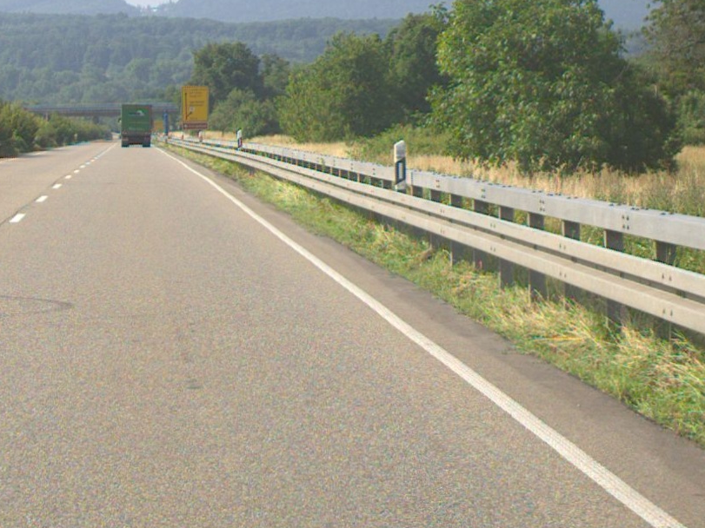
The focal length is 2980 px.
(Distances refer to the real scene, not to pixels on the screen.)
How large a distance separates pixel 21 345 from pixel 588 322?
4580mm

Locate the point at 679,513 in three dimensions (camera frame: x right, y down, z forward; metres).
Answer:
(1.27, 0.97, 11.79)

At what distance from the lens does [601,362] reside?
19139 mm

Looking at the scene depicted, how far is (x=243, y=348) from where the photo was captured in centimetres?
1932

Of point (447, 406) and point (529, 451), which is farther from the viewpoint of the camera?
point (447, 406)

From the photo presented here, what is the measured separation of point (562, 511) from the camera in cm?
1179

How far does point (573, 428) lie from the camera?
1487cm

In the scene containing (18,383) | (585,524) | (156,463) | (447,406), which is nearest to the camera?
(585,524)

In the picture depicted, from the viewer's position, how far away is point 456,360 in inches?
737

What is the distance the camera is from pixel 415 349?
19604mm

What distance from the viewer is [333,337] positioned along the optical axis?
67.5 feet

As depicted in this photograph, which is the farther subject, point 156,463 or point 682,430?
point 682,430

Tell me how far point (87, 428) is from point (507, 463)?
2.35 metres

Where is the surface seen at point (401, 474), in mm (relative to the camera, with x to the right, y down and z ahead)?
(207, 905, 12955)

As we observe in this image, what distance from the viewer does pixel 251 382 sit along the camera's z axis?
56.0ft

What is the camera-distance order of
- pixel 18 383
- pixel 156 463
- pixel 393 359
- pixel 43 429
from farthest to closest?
1. pixel 393 359
2. pixel 18 383
3. pixel 43 429
4. pixel 156 463

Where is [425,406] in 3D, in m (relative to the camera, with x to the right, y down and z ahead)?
(0.39, 0.75, 15.89)

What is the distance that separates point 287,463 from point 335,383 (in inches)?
152

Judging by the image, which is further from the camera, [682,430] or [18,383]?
[18,383]

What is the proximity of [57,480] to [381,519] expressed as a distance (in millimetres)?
1774

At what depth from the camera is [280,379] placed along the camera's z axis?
1731cm

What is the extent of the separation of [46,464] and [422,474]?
5.49ft

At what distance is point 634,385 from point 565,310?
219 inches
